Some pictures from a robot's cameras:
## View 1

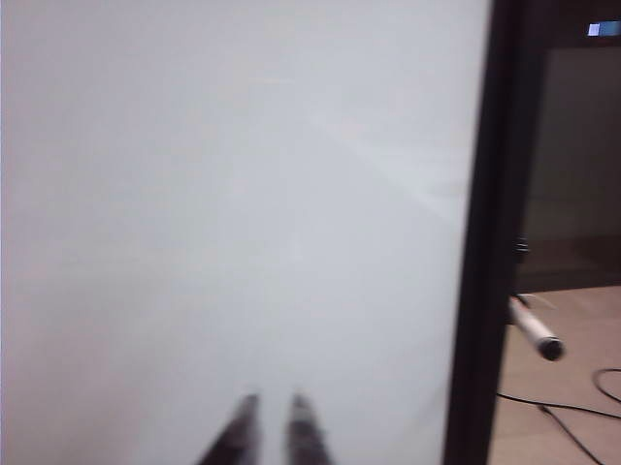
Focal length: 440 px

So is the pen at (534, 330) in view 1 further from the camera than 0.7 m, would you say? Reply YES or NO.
NO.
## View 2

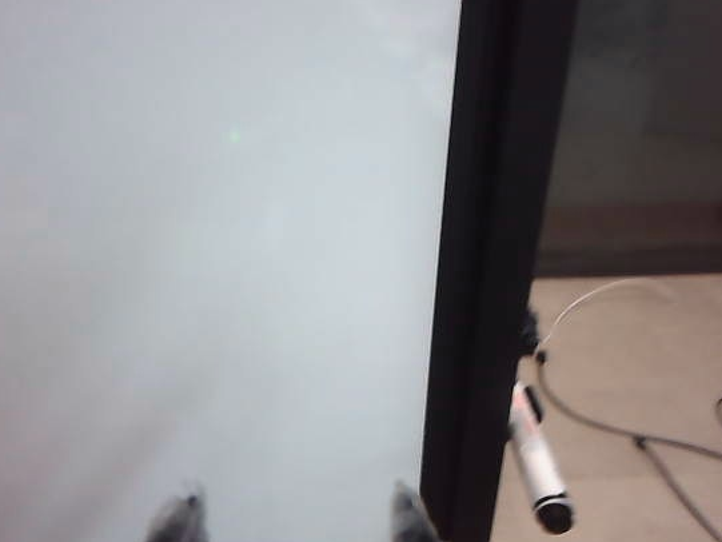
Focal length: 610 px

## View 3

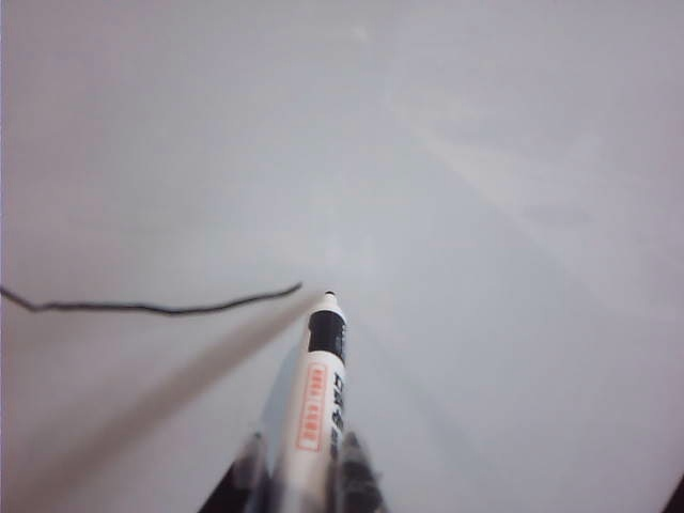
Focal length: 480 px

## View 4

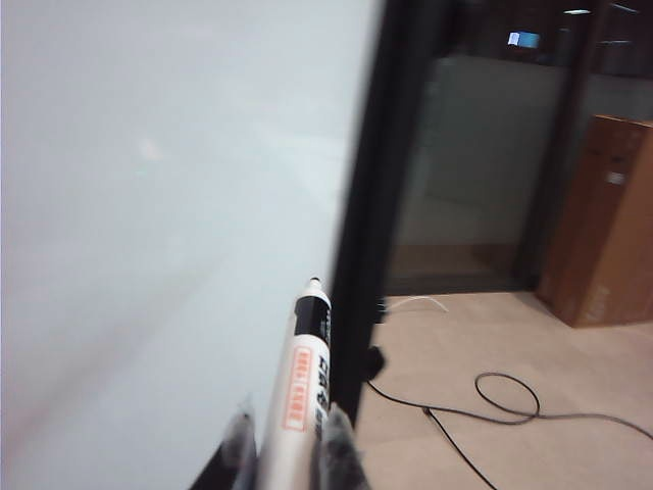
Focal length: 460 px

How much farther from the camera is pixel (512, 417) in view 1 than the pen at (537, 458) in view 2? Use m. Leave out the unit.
1.22
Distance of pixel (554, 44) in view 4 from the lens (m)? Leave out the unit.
2.37
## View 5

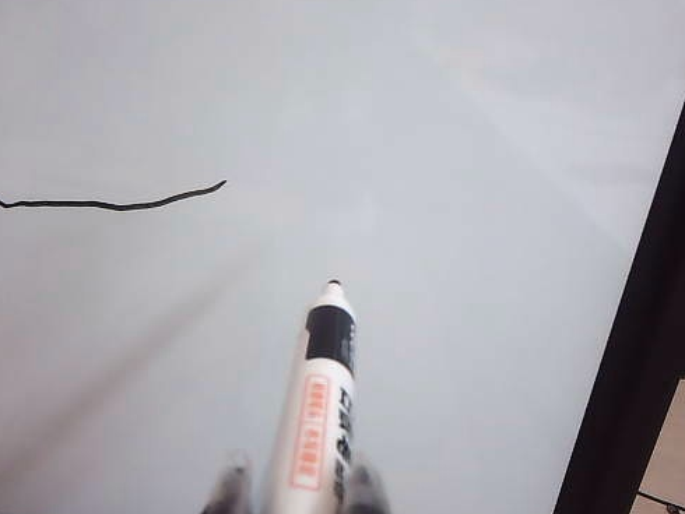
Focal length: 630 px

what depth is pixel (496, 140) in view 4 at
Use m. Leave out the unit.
2.43
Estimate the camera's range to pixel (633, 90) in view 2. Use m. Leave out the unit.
1.83
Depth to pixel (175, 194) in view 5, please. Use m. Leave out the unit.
0.31
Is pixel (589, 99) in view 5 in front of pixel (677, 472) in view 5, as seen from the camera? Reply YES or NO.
YES.
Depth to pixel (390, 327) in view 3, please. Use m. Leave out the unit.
0.20
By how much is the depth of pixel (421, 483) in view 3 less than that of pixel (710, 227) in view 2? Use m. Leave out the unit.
2.09
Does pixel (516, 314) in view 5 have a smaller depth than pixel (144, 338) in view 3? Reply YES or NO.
NO.
